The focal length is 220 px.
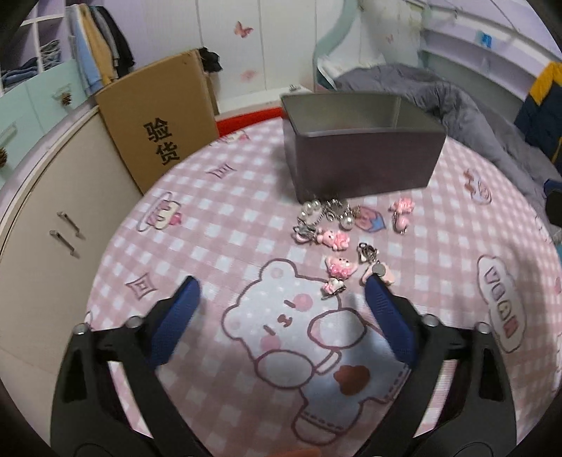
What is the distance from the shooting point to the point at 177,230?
0.177m

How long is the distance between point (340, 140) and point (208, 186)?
0.137 meters

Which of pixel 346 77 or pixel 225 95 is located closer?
pixel 346 77

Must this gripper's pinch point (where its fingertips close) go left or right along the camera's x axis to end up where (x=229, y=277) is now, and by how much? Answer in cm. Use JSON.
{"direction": "left", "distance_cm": 3.7}

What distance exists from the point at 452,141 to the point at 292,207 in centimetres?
29.3

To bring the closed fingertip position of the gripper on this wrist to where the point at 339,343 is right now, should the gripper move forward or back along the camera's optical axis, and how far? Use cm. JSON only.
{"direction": "back", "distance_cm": 1.9}

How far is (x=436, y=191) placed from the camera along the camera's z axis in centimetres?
18.5

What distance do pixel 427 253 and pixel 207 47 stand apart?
154.2 cm

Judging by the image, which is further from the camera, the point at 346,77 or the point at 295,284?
the point at 346,77

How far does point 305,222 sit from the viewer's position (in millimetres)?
172

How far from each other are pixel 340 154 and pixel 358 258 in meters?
0.076

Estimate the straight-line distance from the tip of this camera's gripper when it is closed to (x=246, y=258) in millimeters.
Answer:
37

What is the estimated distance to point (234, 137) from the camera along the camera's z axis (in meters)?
0.273

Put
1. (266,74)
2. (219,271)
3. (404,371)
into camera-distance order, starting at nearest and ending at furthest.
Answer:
(404,371)
(219,271)
(266,74)

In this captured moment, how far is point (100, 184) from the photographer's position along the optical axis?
0.586m

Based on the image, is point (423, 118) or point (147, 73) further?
point (147, 73)

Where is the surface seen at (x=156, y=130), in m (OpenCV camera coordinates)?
(-0.507, -0.351, 0.719)

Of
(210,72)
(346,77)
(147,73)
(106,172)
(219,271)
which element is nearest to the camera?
(219,271)

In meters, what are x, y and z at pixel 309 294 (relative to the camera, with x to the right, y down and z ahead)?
(0.018, 0.050, 0.135)

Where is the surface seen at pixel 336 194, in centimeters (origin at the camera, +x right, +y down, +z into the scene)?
(4.6, -1.9, 18.0)

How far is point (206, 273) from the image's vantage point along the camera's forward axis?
0.488 ft

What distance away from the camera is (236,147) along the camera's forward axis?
0.254 metres

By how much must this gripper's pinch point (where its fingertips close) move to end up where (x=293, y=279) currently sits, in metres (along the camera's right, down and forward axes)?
(0.008, 0.007, 0.012)

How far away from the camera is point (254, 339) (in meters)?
0.117

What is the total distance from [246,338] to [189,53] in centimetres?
83.5

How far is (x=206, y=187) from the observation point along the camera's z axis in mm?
211

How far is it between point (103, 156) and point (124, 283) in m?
0.794
